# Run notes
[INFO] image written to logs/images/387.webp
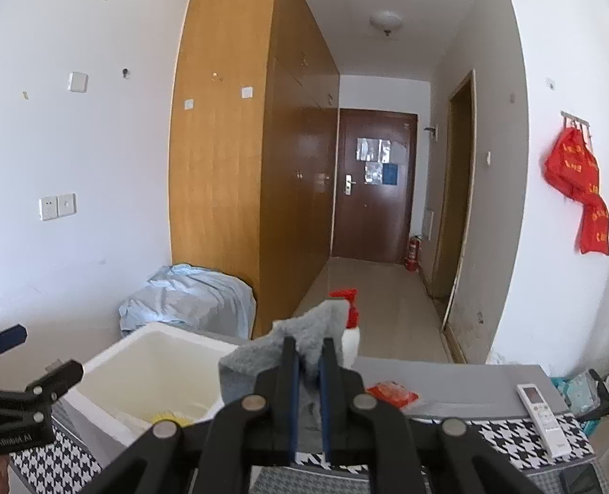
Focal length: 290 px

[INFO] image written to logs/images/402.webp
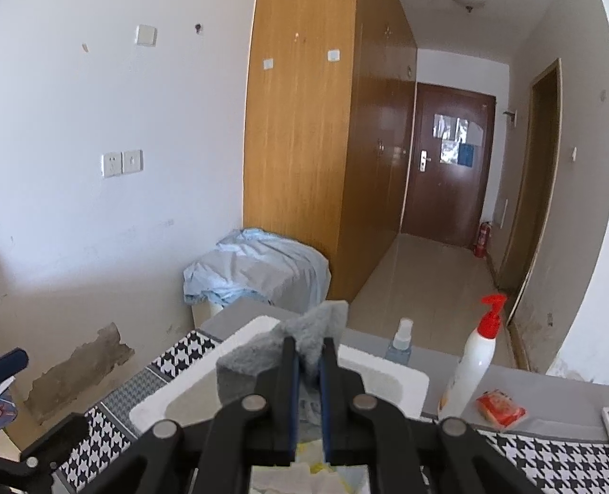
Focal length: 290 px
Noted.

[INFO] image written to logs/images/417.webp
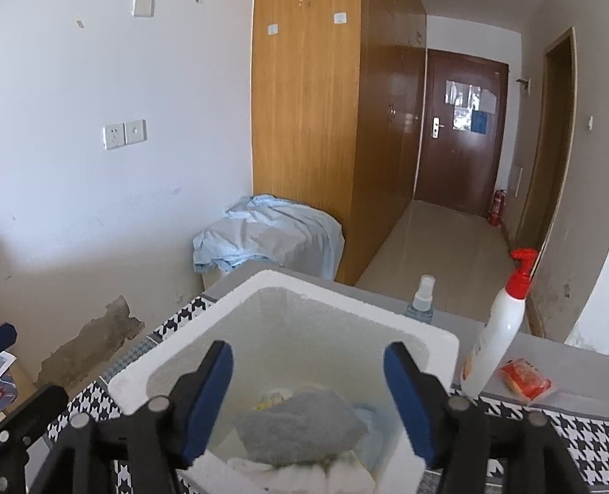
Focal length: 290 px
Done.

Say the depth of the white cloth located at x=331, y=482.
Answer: Depth: 0.3 ft.
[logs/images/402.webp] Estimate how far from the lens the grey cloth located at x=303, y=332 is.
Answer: About 0.4 ft.
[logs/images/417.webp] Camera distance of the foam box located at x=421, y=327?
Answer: It's 0.6 ft away.
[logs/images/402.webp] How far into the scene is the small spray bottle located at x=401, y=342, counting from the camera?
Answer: It's about 1.2 ft away.
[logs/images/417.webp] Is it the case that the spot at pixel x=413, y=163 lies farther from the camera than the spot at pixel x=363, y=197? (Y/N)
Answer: Y
